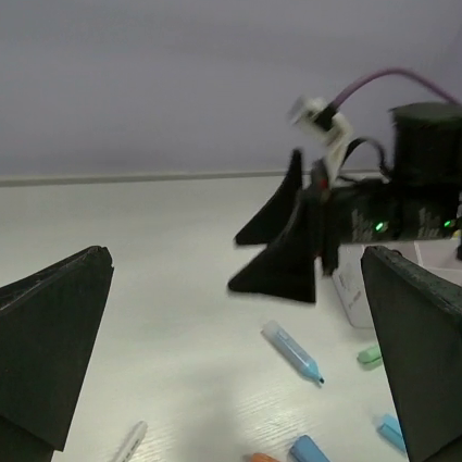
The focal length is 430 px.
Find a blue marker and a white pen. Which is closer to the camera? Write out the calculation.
Blue marker: at (276, 336), depth ≈ 55.4 cm
White pen: at (136, 435), depth ≈ 41.9 cm
Comparison: 41.9 < 55.4
Closer: white pen
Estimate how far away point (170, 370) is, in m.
0.486
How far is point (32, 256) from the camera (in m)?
0.564
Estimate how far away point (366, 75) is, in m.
0.885
